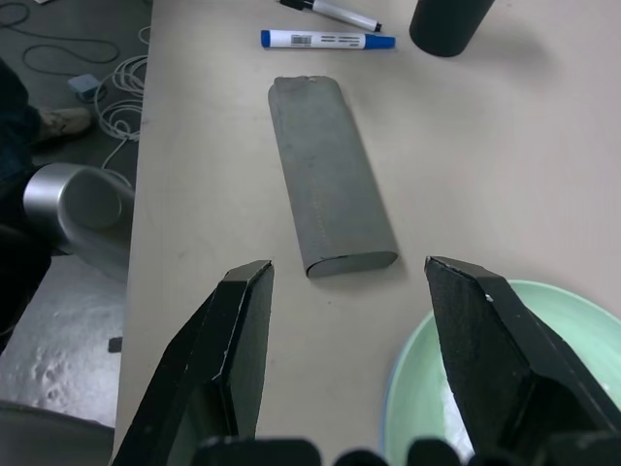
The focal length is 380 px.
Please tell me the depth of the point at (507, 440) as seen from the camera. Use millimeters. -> 61 millimeters
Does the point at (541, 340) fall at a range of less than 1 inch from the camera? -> No
